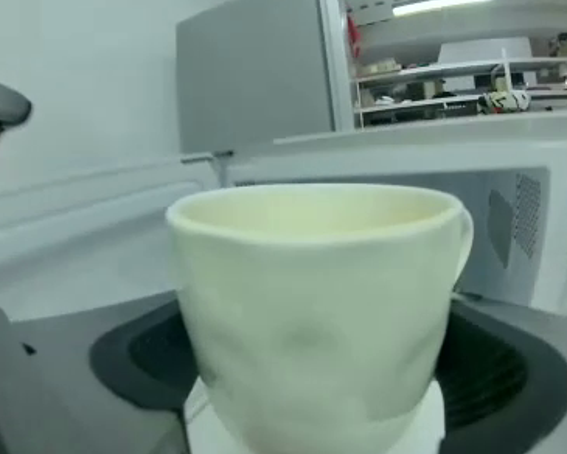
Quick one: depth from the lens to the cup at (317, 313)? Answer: 0.047 meters
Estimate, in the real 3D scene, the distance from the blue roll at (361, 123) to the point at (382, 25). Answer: no blue roll in view
